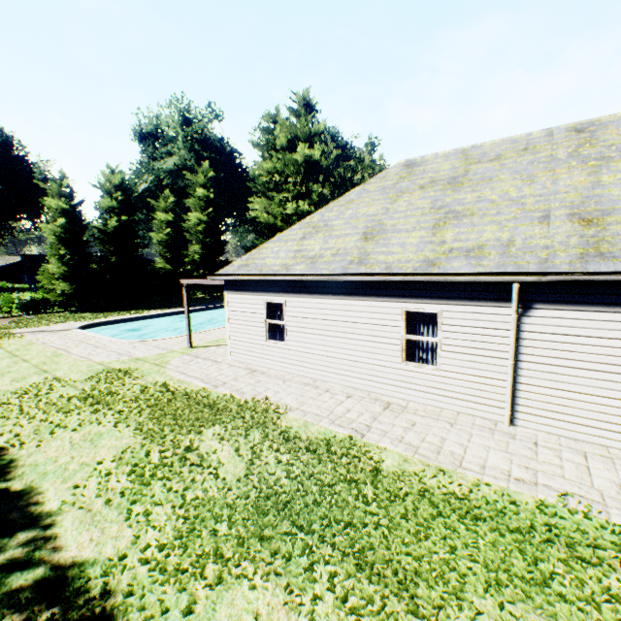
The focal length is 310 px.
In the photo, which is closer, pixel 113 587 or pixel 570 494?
pixel 113 587

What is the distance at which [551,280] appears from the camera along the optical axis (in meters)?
5.99

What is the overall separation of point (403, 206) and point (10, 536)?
11340 mm

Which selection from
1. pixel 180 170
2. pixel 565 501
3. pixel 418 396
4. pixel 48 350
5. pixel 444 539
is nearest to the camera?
pixel 444 539

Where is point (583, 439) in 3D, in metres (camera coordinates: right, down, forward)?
(5.58, 2.63, 6.34)

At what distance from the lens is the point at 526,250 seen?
265 inches

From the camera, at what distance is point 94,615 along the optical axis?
3318 mm

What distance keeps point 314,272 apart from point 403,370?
379 centimetres

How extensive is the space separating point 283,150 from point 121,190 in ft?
63.9

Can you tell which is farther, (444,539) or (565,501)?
(565,501)

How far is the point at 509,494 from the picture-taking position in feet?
16.3

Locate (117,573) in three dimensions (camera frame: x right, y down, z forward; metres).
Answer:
(-2.35, 3.22, 3.79)

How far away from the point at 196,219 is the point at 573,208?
124ft

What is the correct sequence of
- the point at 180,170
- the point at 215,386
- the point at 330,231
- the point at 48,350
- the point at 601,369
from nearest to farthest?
the point at 601,369
the point at 215,386
the point at 330,231
the point at 48,350
the point at 180,170

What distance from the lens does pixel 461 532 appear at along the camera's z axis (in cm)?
422

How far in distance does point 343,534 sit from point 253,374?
277 inches

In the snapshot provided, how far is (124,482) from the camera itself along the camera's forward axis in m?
5.43

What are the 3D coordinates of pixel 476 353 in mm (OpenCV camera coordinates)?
(3911, 1015, 7297)

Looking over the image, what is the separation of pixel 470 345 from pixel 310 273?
15.7 ft

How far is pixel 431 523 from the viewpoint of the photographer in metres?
4.38

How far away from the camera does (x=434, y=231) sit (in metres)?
8.50

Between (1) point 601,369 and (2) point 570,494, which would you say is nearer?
(2) point 570,494

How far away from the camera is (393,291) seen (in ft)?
27.2
